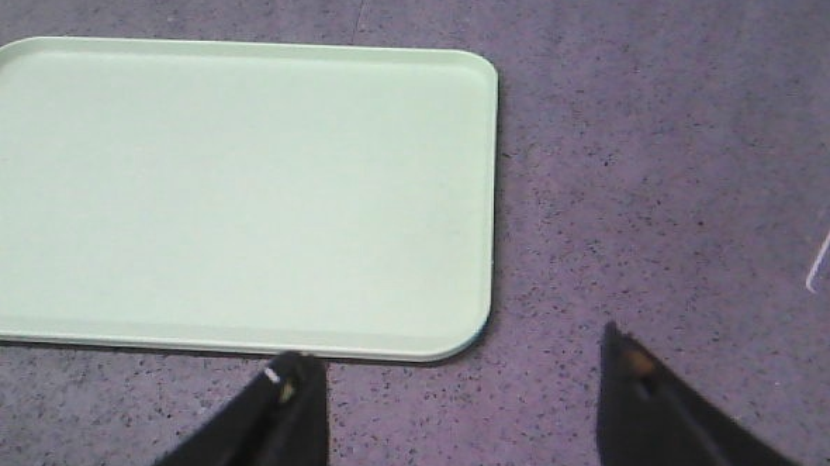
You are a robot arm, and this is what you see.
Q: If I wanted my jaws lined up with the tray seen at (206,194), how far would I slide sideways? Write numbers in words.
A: Fifteen centimetres to the left.
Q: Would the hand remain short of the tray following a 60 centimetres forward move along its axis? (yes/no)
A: No.
